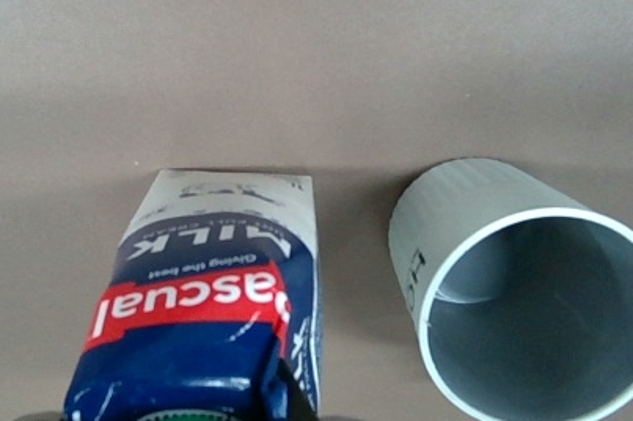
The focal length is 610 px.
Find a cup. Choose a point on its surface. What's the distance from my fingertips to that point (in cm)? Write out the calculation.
Where the fingertips would meet: pixel (197, 411), depth ≈ 16.4 cm
Cup: pixel (539, 300), depth ≈ 27.0 cm
Forward = object depth - fingertip depth = 27.0 - 16.4 = 10.6 cm
Right of the fingertips ≈ 14.6 cm
Down from the fingertips ≈ -0.9 cm
Total distance = √(forward² + right² + down²) = √(10.6² + 14.6² + (-0.9)²) = 18.1 cm
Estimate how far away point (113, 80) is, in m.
0.293
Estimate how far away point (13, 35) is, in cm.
29.3
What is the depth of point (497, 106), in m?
0.277
